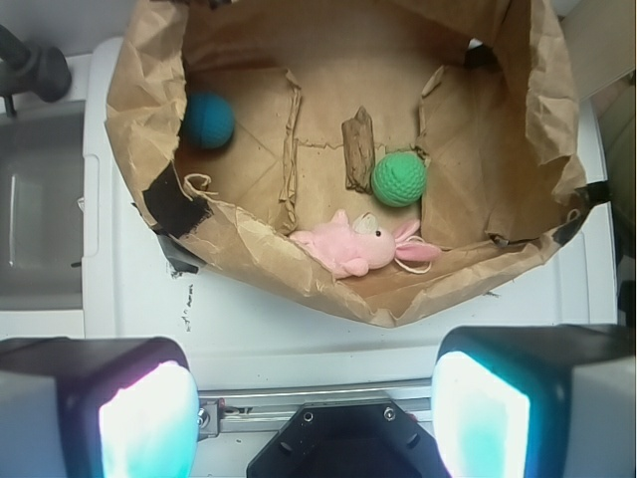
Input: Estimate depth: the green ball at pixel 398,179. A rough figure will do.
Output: 9 inches
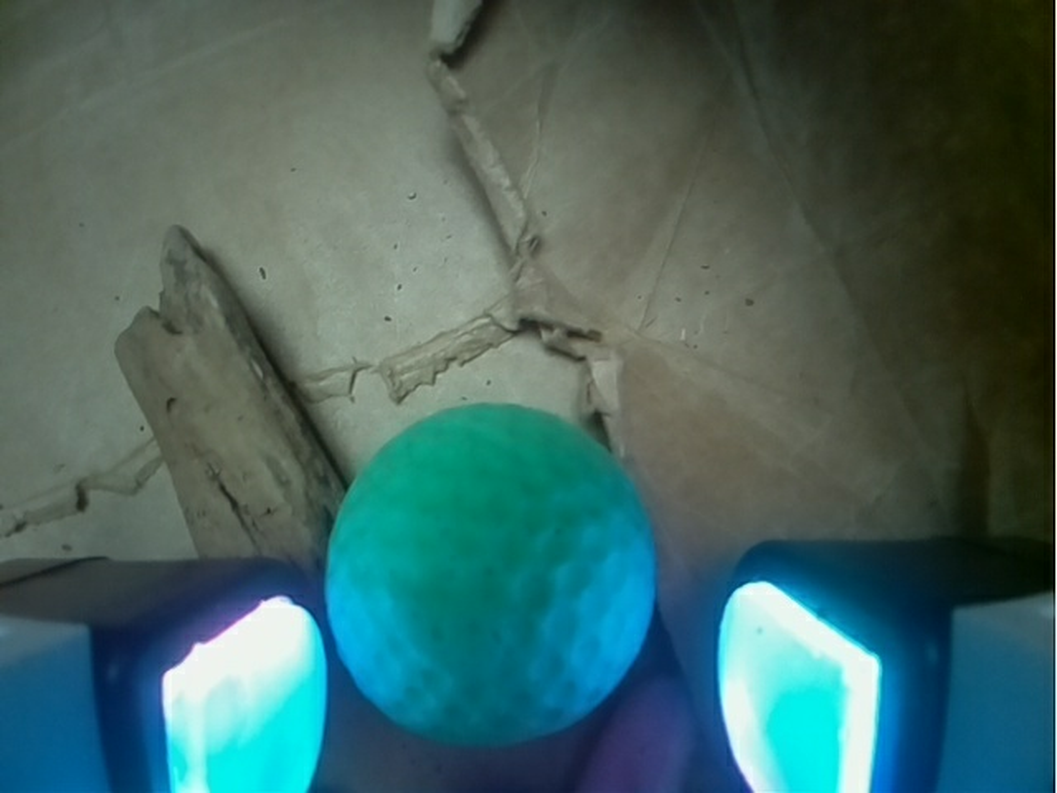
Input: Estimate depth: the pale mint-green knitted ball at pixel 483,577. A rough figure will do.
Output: 2 inches
